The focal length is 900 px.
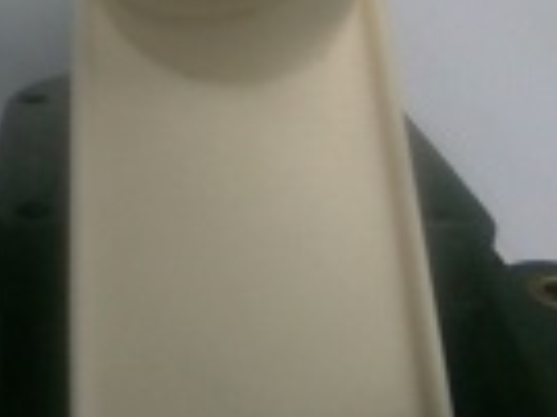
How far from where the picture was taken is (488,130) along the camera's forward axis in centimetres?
21.7

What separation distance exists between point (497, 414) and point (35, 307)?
3.9cm

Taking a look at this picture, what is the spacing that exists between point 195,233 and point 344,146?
1.7cm

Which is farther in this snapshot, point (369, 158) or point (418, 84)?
point (418, 84)

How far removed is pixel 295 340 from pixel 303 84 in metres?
0.026

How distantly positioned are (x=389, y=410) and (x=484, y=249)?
0.065 feet

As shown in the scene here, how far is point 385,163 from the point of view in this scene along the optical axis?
0.085 m

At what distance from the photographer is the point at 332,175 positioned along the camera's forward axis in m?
0.084

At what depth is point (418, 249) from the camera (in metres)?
0.080

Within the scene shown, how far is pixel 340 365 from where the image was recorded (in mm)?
75

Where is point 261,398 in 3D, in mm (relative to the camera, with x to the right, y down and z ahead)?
(-2, 15, 73)

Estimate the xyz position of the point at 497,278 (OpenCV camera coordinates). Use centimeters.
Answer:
(1.8, 0.6, 7.9)

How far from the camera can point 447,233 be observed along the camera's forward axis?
8.6 centimetres

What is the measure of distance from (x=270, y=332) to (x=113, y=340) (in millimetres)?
13

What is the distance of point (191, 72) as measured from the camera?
8.6cm

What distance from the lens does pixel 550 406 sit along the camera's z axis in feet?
0.219

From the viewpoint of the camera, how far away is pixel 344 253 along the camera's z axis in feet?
0.263

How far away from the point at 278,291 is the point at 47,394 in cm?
2.1

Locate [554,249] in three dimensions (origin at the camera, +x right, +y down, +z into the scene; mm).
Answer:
(59, 8, 212)
